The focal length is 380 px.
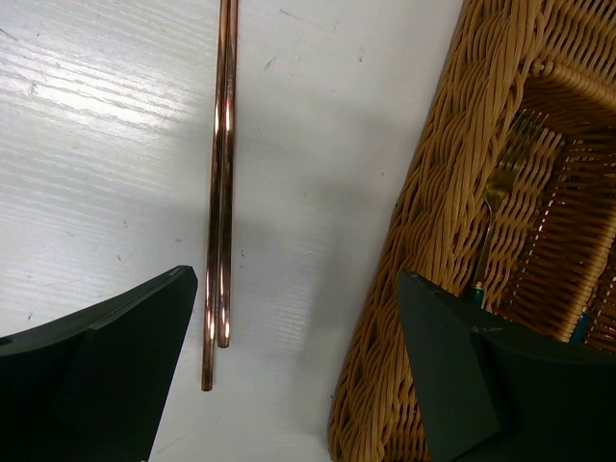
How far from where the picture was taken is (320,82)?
202mm

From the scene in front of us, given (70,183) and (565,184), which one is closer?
(70,183)

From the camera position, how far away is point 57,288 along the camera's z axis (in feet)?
0.631

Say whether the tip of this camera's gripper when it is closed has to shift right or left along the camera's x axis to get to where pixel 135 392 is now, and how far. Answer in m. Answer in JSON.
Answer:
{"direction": "left", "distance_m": 0.041}

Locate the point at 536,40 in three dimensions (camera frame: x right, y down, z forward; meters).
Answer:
(0.099, -0.084, 0.162)

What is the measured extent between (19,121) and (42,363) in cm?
15.4

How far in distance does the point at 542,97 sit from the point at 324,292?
0.524 ft

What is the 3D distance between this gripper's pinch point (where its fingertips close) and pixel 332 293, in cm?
9.0

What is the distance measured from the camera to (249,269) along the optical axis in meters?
0.217

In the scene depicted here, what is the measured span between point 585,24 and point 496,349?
25.4 centimetres

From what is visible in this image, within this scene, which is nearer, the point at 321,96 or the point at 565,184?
the point at 321,96

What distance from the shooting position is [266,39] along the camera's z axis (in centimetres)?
19.0

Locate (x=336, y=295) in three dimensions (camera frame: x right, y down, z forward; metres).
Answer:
(0.018, 0.038, 0.236)

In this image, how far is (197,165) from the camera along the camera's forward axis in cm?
19.6

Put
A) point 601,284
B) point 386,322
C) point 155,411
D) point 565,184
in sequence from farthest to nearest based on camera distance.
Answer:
point 601,284 → point 565,184 → point 386,322 → point 155,411

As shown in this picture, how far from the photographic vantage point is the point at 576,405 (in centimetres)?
5.3

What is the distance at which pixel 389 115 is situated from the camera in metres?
0.216

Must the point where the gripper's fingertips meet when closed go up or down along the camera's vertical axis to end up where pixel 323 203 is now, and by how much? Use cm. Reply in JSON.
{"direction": "up", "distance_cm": 3.4}

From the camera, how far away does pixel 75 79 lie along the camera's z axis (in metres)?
0.173

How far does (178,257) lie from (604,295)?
30.2cm

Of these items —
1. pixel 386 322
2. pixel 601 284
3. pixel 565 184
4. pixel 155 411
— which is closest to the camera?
pixel 155 411

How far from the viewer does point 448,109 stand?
0.672 ft

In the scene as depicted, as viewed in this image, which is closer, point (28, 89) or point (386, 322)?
point (28, 89)

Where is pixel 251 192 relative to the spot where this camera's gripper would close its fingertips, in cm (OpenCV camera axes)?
(-2.5, -3.9, 5.7)

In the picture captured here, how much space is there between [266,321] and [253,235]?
0.179 ft

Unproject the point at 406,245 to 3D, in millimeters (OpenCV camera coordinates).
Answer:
(56, 6, 214)

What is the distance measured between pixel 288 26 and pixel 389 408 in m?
0.199
